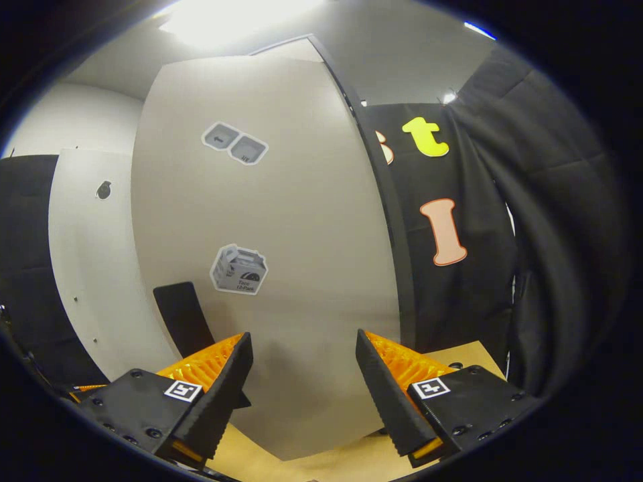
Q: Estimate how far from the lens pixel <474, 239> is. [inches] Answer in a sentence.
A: From the look of it, pixel <474, 239> is 31.0 inches from the camera.
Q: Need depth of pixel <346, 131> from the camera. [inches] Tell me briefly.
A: The z-distance from the camera to pixel <346, 131> is 9.1 inches.
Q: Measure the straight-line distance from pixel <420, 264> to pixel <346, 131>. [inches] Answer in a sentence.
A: A straight line from pixel <420, 264> to pixel <346, 131> would be 30.5 inches long.
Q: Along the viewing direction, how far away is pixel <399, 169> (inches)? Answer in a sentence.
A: From the look of it, pixel <399, 169> is 34.5 inches from the camera.
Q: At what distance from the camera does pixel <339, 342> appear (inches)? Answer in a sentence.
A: In this image, the depth of pixel <339, 342> is roughly 9.3 inches.
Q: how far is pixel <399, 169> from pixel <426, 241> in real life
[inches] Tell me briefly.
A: Between pixel <426, 241> and pixel <399, 169>, the distance is 14.9 inches.
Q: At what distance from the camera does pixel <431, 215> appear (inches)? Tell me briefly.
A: Pixel <431, 215> is at a depth of 33.3 inches.
